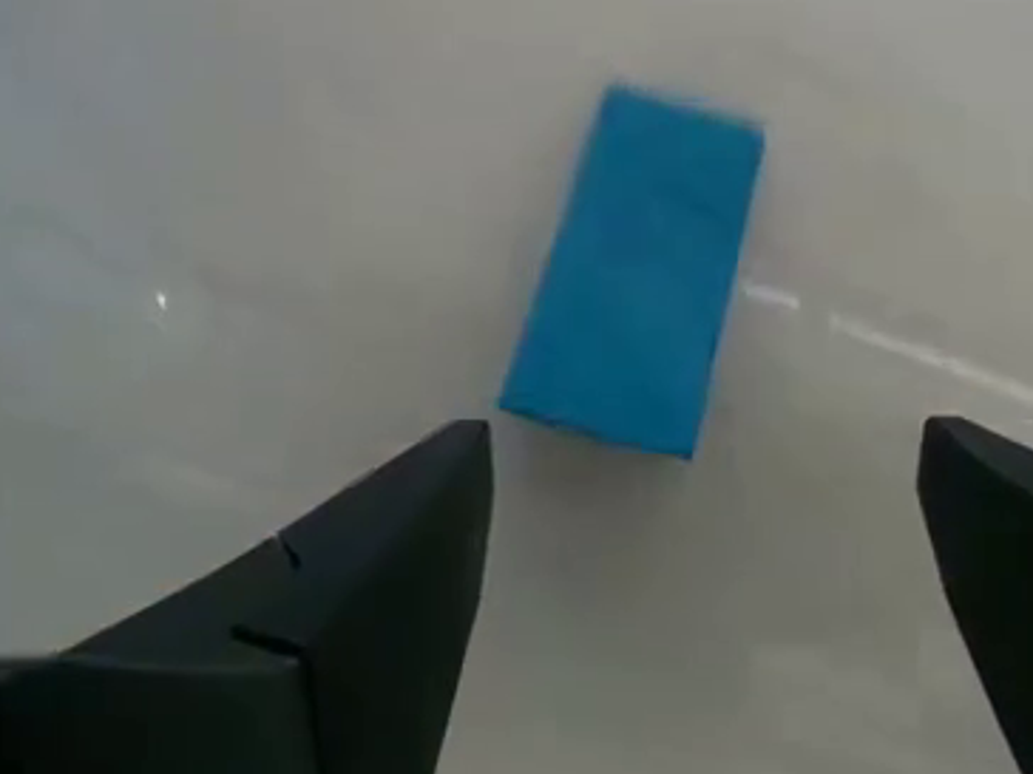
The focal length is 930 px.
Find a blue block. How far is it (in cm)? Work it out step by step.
Location: (631, 301)
Edges: (555, 247), (730, 296)
Apparent size = sqrt((730 - 555)^2 + (296 - 247)^2) = 182 px
True size ≈ 3.0 cm
Depth = focal length * true size / apparent size = 930 * 3.0 / 182 = 15.3 cm
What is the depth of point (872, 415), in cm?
16.7
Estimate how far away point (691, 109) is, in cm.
16.3
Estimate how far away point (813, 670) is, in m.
0.16
